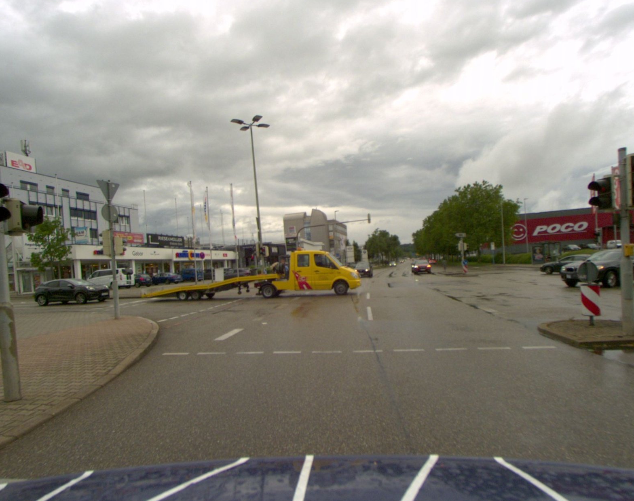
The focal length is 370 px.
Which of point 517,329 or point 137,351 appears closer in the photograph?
point 137,351

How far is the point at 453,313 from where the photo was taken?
10905mm

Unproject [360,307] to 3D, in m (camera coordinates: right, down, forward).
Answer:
(1.58, 2.09, 13.21)

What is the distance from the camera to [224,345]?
26.3ft

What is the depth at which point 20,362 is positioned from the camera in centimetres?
668

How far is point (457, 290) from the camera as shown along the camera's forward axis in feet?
59.4

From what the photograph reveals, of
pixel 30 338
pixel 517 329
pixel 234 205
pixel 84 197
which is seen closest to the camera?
pixel 517 329

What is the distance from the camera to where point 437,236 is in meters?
80.4

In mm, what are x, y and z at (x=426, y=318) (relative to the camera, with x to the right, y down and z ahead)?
(3042, 1903, 10127)

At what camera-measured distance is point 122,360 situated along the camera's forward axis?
651 centimetres

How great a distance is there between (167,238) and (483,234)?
47.5 metres

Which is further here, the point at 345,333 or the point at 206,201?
the point at 206,201

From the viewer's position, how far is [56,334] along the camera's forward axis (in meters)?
9.72

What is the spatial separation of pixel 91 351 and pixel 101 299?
51.8 ft

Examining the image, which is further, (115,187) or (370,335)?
(115,187)

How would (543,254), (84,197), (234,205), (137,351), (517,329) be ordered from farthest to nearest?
1. (84,197)
2. (543,254)
3. (234,205)
4. (517,329)
5. (137,351)

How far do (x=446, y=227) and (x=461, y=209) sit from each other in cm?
435

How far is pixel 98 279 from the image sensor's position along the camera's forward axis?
3501 cm

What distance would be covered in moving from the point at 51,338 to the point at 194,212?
2627cm

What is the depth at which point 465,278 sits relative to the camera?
2684 centimetres

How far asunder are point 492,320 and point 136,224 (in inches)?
2830

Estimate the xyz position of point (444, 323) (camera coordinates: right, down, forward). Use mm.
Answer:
(3242, 1877, 9293)

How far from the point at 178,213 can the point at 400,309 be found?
1860 inches
